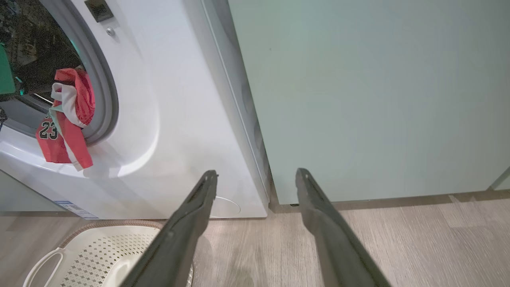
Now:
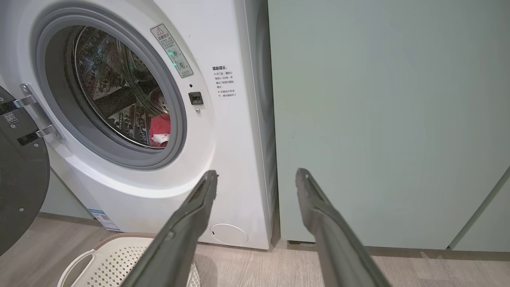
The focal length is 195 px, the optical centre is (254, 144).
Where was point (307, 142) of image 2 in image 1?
[296, 56]
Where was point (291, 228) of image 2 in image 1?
[290, 190]
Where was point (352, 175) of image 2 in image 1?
[369, 105]
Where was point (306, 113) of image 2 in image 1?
out of view
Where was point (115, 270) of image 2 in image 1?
[95, 264]
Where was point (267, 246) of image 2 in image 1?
[264, 214]
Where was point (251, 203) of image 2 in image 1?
[233, 167]
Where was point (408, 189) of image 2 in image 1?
[453, 114]
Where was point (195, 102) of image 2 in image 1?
[102, 17]
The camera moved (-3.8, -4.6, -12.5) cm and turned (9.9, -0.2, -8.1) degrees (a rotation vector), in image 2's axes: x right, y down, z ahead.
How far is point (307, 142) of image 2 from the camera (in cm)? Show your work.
In image 1: (296, 56)
Lens distortion: small
With the camera's turn undone = (296, 56) rotated by (-9.9, 0.2, 8.1) degrees = (303, 100)
Disparity in y = 100 − 142 = -42 px
Pixels from centre = 100 − 144 = -44 px
Depth = (focal length × move down − pixels from centre × move ahead) / disparity = (195 × (-4.6) − (-44) × (-12.5)) / (-42) = (-897 − 550) / (-42) = -1447 / (-42) = 34.5 cm
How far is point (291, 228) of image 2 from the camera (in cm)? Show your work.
In image 1: (290, 190)
Lens distortion: small
With the camera's turn undone = (290, 190) rotated by (-9.9, 0.2, 8.1) degrees = (283, 233)
Disparity in x = 283 − 291 = -8 px, too small to triangulate
Estimated depth ≈ 48.7 cm
